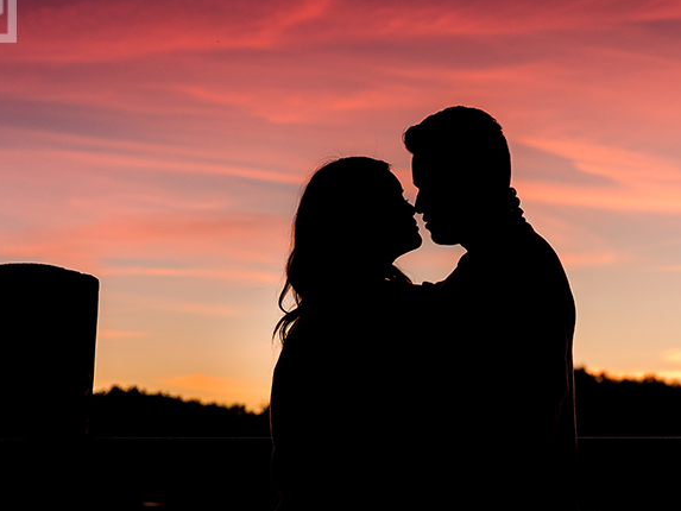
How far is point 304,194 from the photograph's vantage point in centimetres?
237

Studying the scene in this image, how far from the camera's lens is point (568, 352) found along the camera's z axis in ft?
7.02

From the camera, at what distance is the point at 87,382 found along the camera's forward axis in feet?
11.9

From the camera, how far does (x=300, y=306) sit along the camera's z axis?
7.57ft
